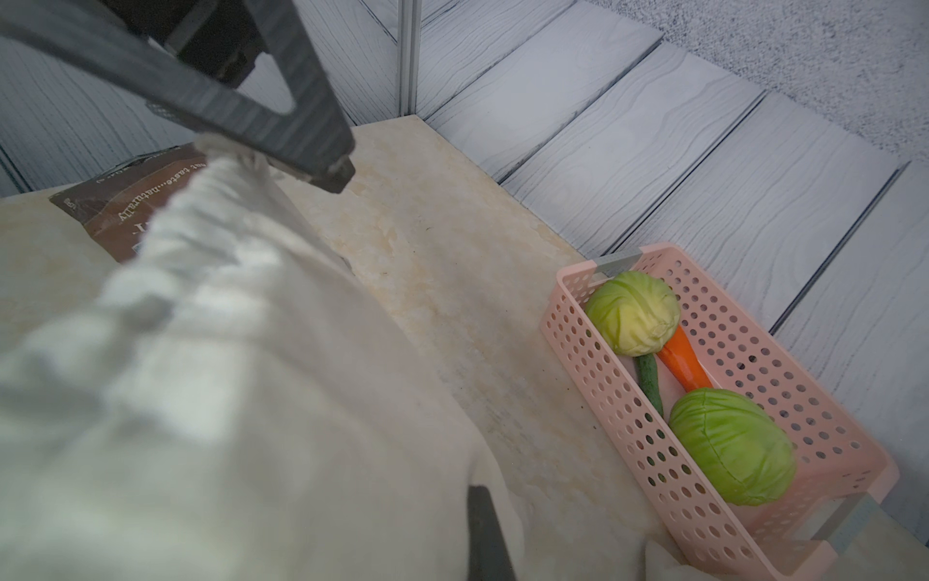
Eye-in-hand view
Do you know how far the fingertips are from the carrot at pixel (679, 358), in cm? 38.8
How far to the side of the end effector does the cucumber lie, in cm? right 21.0
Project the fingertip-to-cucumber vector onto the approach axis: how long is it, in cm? 24.3
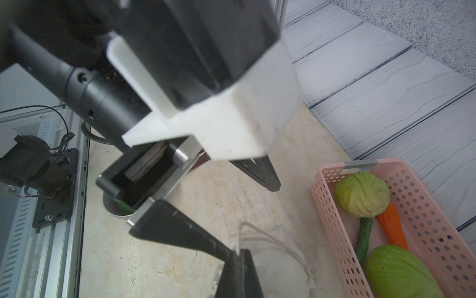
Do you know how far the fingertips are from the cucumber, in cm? 35.8
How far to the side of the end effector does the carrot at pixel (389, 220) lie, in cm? right 32.5
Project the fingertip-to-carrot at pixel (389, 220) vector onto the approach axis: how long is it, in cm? 20.2
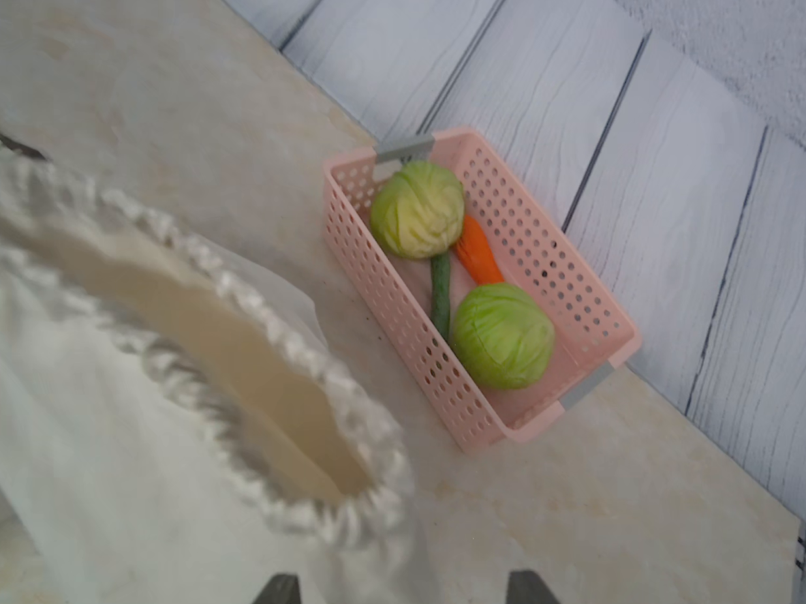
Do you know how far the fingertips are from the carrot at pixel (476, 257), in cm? 40.5
